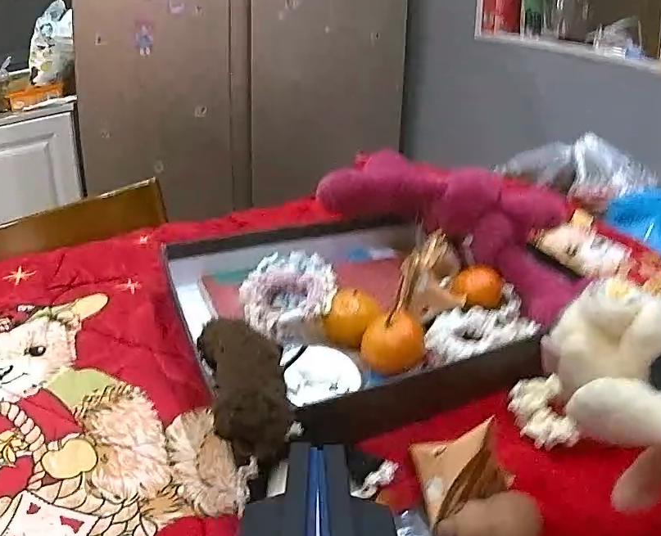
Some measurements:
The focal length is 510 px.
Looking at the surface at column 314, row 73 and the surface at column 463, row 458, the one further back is the surface at column 314, row 73.
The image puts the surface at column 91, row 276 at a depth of 0.428 m.
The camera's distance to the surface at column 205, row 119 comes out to 1.237 m.
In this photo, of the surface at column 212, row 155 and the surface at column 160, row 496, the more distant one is the surface at column 212, row 155.
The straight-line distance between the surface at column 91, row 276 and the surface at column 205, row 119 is 0.905 m.
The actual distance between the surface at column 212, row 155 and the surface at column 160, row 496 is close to 1.163 m.
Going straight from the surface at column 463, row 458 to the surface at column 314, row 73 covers 1.250 m.
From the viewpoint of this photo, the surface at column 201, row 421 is 0.274 m away.
